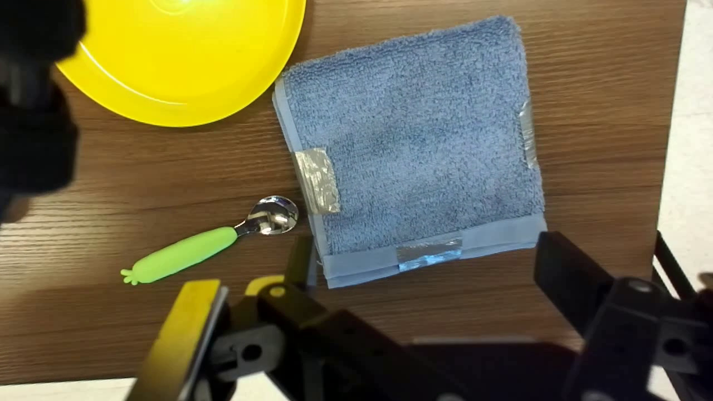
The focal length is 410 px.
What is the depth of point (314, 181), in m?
0.313
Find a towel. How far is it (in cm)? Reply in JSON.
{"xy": [407, 103], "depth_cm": 29.5}
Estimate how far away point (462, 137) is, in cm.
30.3
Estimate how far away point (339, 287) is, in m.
0.344
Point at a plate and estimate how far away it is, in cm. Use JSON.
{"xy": [176, 60], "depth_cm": 29.8}
